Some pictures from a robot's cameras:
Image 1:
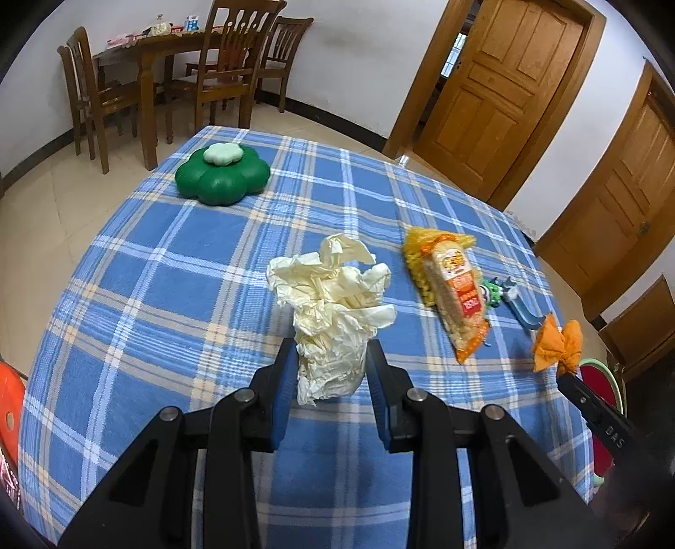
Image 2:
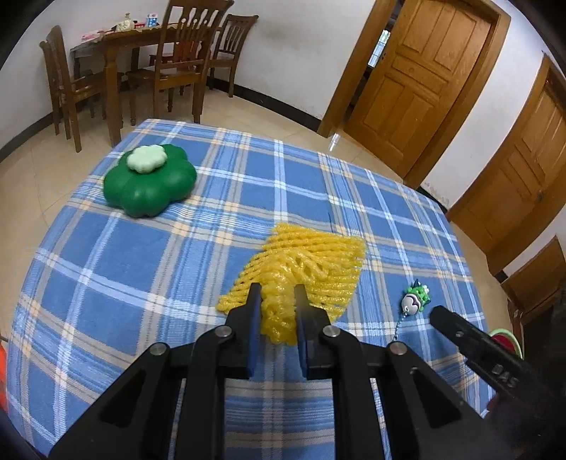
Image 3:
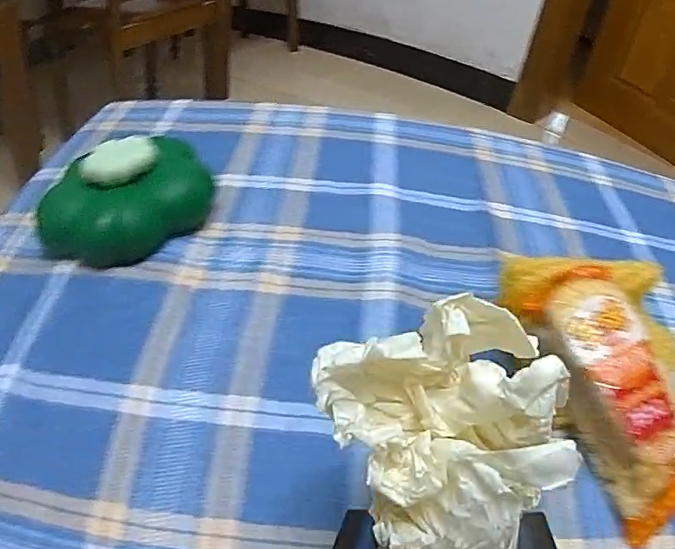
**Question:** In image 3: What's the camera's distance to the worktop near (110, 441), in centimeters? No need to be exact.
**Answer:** About 17 centimetres

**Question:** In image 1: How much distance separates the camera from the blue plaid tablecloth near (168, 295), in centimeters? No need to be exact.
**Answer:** About 15 centimetres

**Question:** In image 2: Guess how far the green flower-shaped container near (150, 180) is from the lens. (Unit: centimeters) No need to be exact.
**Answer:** About 16 centimetres

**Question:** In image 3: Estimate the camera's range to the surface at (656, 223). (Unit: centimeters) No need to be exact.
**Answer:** About 31 centimetres

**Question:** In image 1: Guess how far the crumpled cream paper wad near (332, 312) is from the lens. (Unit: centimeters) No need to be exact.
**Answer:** About 11 centimetres

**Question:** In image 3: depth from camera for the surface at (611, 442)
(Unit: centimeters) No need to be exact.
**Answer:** About 16 centimetres

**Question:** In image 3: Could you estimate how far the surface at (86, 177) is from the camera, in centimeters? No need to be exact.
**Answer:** About 24 centimetres

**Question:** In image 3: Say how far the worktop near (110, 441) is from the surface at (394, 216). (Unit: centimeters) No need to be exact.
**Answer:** About 17 centimetres

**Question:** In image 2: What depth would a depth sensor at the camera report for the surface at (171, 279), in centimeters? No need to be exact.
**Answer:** About 14 centimetres

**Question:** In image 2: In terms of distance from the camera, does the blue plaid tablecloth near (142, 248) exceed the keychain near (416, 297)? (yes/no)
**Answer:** No

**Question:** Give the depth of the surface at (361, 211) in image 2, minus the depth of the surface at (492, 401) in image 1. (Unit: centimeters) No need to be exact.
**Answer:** 9 centimetres

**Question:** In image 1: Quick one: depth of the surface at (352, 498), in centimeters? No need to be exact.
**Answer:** About 11 centimetres

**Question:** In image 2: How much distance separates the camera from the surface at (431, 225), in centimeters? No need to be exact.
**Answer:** About 29 centimetres

